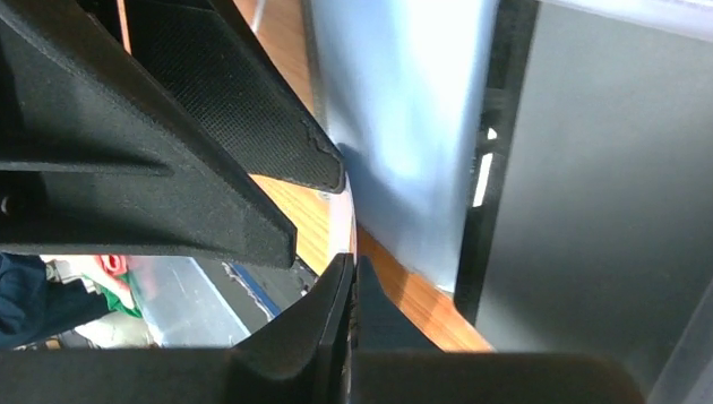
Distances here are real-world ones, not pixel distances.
The vector from the point at x=172, y=224 to the point at x=362, y=45 has a length of 0.068m.
The point at x=342, y=186 lies at a distance from the point at x=326, y=6 of about 0.055m.
The point at x=342, y=186 has a depth from the camera of 0.159m.
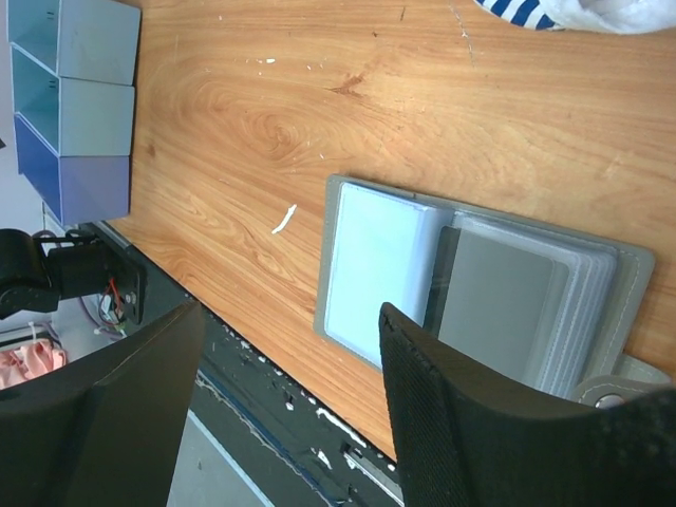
The vector from the point at x=223, y=217 to the point at x=175, y=480 has a length of 0.332m.
The point at x=136, y=136 lies at a distance from the point at x=447, y=192 of about 0.362m.
The point at x=473, y=321 has a depth from the camera of 0.206m.
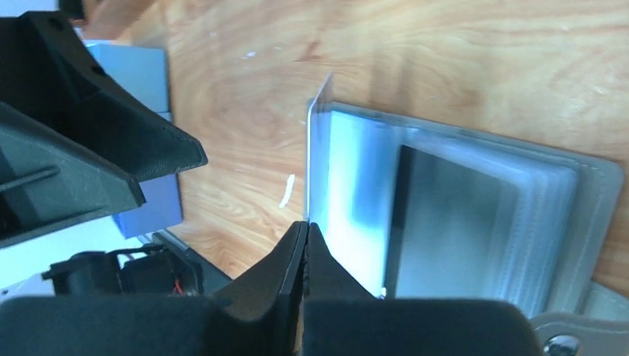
The vector from the point at x=428, y=88 to the point at x=571, y=241 has a length of 0.083m.
The point at x=115, y=132 lies at a distance from the point at x=548, y=223 of about 0.198m.
The point at x=548, y=223 has a depth from the camera of 0.127m.
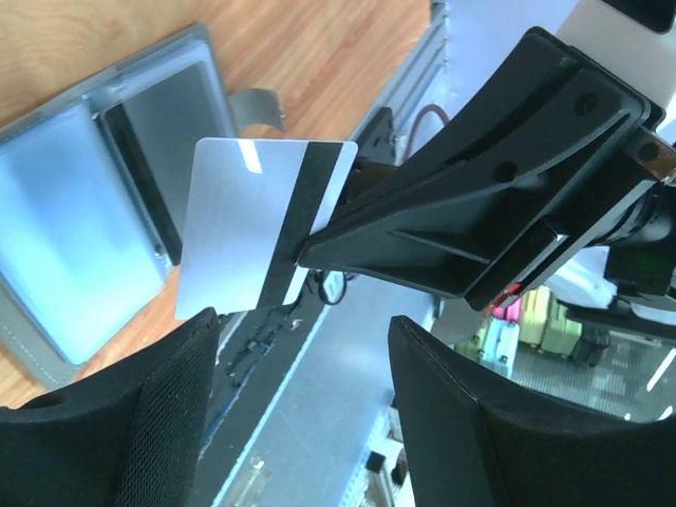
The vector from the point at x=266, y=382 to the point at x=526, y=80 has a length of 0.286m.
The point at x=454, y=450 lies at a distance from the point at x=322, y=39 of about 0.319m.
The point at x=322, y=39 has a depth from the camera of 0.334m.
